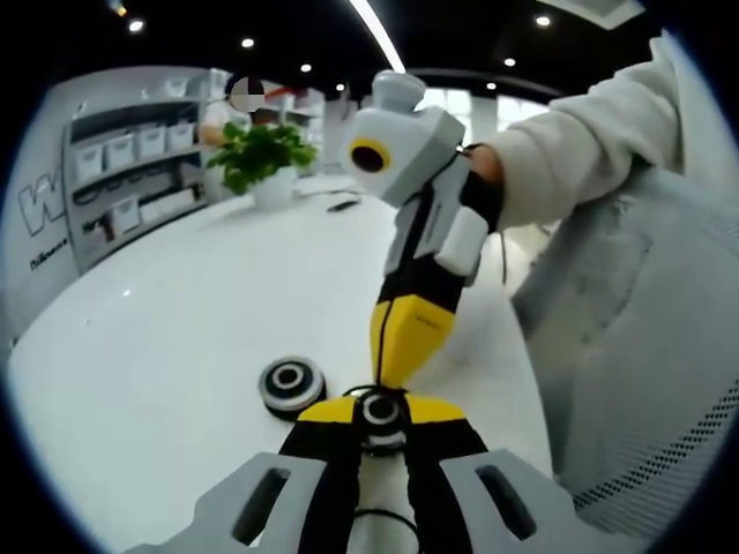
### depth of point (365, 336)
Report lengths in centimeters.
19.9 centimeters

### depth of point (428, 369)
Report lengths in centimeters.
16.6 centimeters

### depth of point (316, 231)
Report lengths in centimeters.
45.7 centimeters

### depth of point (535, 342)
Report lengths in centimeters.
21.5 centimeters

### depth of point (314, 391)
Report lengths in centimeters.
13.2 centimeters

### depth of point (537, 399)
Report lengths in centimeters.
12.9 centimeters

